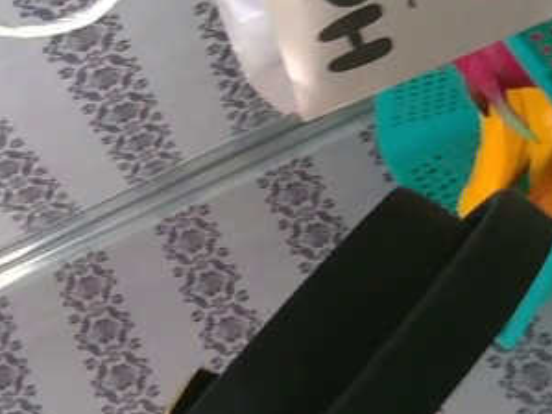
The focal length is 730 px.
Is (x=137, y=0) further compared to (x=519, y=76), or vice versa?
(x=137, y=0)

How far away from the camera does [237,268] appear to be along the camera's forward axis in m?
0.84

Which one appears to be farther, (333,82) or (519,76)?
(519,76)

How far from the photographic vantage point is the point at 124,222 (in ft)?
2.82

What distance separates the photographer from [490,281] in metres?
0.09

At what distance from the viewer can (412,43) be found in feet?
0.67

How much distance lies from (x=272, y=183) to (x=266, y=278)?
0.12 m

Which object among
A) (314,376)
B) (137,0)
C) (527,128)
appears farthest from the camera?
(137,0)

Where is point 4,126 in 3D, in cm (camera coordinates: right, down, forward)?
(-25.8, -7.7, 67.7)

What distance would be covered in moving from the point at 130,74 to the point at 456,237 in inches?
25.18

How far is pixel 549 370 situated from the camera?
76.4 centimetres

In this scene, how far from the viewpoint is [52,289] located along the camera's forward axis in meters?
0.85

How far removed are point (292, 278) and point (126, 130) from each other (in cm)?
24.8

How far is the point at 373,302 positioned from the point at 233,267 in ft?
2.49

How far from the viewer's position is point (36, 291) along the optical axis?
2.803 ft

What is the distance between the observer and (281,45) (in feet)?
0.65

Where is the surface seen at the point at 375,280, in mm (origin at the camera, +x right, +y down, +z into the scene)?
(12, 9, 89)

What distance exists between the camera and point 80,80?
675mm

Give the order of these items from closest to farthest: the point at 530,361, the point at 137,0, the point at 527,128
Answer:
the point at 527,128 → the point at 137,0 → the point at 530,361

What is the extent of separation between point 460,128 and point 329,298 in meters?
0.72

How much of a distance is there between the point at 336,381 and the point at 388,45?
0.444ft

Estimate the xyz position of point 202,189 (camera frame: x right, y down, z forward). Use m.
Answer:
(-0.089, -0.020, 0.874)

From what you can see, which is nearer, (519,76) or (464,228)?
(464,228)
